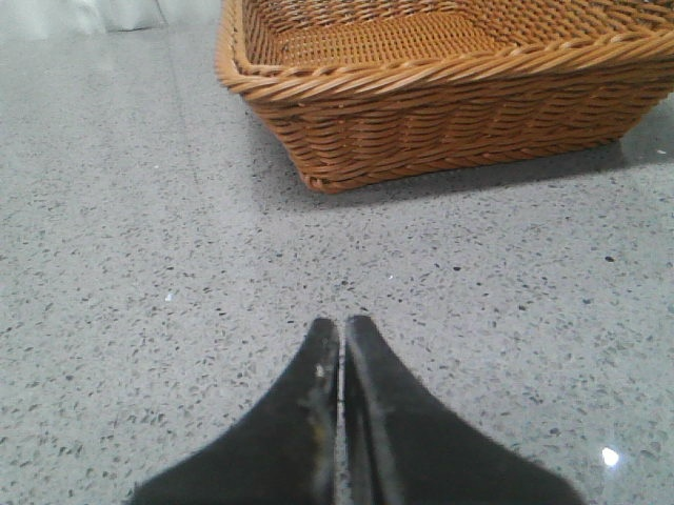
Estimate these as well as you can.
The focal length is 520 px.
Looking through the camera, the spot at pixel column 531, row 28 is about 37.6 centimeters away.
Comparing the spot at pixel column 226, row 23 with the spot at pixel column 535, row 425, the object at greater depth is the spot at pixel column 226, row 23.
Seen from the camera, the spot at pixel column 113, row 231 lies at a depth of 24.9 centimeters.
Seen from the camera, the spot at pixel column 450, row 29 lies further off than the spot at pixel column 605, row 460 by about 30.4 centimeters.
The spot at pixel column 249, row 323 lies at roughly 19.2 centimeters from the camera.
